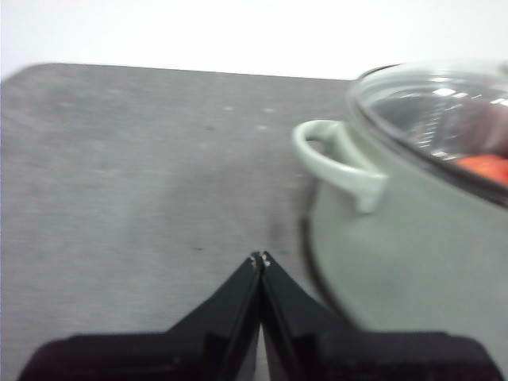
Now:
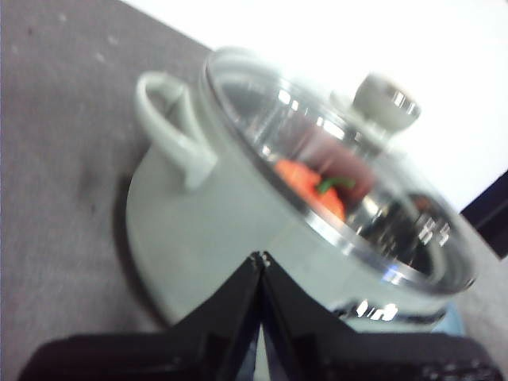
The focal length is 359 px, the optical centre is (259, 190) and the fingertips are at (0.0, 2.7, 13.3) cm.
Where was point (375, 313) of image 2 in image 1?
out of view
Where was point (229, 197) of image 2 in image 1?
[410, 210]
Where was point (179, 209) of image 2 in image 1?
[360, 233]
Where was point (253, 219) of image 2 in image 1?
[446, 227]
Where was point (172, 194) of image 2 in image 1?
[350, 222]
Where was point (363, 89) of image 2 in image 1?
out of view
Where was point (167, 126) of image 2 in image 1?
[328, 160]
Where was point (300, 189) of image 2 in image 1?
[494, 181]
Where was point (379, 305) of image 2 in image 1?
out of view
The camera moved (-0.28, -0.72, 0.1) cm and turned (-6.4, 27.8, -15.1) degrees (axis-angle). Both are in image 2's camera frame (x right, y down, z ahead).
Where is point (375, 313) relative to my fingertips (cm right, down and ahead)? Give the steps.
Match in image 1: out of view, so can't triangulate
Estimated depth ≈ 19.5 cm
Right of the camera = (x - centre x) · depth / focal length = (375 - 259) · 19.5 / 359 = 6.3 cm
Down from the camera = (y - centre y) · depth / focal length = (313 - 190) · 19.5 / 359 = 6.7 cm
Offset = (right, down, depth) - fingertips = (6.3, 6.7, 19.5) - (0.0, 2.7, 13.3) = (6.3, 4.0, 6.2) cm
Would the fingertips close on that exact spot? no
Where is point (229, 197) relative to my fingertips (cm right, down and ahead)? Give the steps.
Match in image 1: (410, 210)
Lens distortion: small
Corrected for the turn = (410, 210) rotated by (6.4, -27.8, 15.1) degrees = (225, 183)
Parallax in y = 183 - 197 = -14 px
Pixels from centre = 183 - 190 = -7 px
Depth = (focal length · move down - pixels from centre · move ahead) / parallax = (359 · (-0.72) - (-7) · 0.1) / (-14) = (-258.48 - (-0.7)) / (-14) = -257.78 / (-14) = 18.4 cm
Right of the camera = (x - centre x) · depth / focal length = (229 - 259) · 18.4 / 359 = -1.5 cm
Down from the camera = (y - centre y) · depth / focal length = (197 - 190) · 18.4 / 359 = 0.4 cm
Offset = (right, down, depth) - fingertips = (-1.5, 0.4, 18.4) - (0.0, 2.7, 13.3) = (-1.5, -2.3, 5.1) cm
Would the fingertips close on that exact spot? no
